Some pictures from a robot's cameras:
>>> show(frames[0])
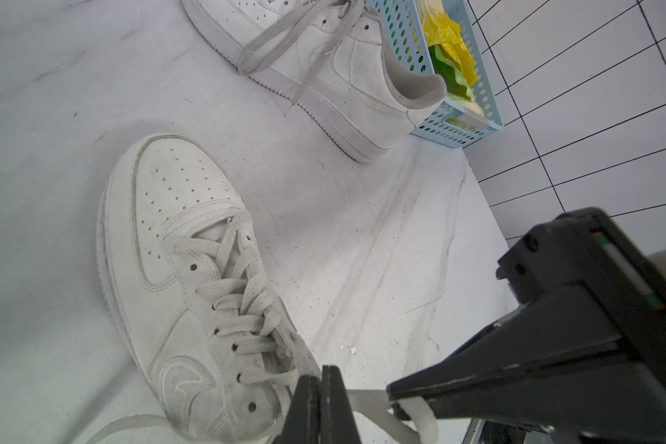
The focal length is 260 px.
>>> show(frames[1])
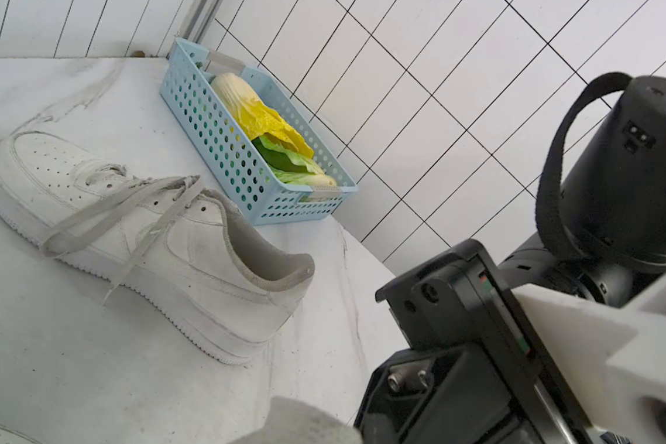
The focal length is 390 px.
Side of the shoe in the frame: left.
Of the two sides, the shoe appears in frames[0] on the left.
